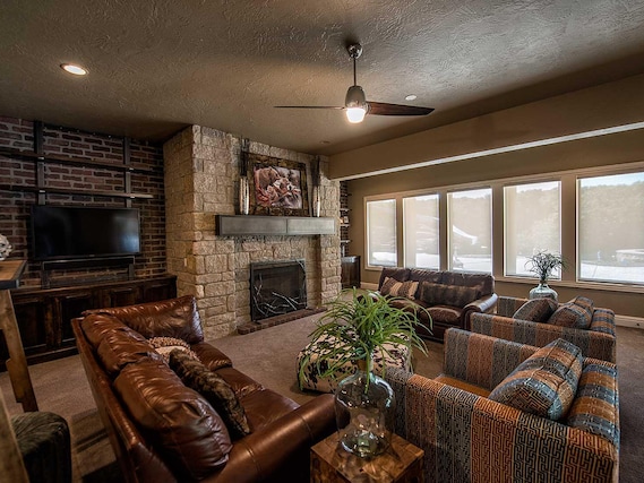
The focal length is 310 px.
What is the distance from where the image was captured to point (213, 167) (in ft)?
13.6

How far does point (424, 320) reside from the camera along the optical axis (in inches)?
156

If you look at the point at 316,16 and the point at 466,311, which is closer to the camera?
the point at 316,16

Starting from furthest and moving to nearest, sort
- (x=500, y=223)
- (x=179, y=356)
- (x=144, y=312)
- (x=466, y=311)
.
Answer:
(x=500, y=223) → (x=466, y=311) → (x=144, y=312) → (x=179, y=356)

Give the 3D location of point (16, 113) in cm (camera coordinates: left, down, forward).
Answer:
(331, -139, 344)

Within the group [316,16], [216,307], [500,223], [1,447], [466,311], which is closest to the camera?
[1,447]

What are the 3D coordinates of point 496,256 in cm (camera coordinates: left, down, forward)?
(-305, 26, 544)

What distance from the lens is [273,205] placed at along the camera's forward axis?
193 inches

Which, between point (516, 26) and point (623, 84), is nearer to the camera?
point (516, 26)

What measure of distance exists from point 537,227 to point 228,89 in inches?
196

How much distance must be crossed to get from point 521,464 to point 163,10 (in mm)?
2929

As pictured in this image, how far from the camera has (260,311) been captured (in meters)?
4.76

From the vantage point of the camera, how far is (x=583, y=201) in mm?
4540

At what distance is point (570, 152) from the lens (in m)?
4.59

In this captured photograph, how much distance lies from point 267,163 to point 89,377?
3.79 meters

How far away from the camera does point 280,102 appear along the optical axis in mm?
3272

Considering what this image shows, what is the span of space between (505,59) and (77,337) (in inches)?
147

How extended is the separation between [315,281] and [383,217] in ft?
8.42

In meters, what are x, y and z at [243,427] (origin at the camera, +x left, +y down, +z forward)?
(0.34, 0.80, 1.36)

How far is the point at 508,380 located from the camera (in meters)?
1.43

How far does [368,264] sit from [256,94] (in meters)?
5.18

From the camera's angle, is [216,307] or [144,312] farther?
[216,307]

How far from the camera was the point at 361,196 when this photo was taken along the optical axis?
7.55 meters
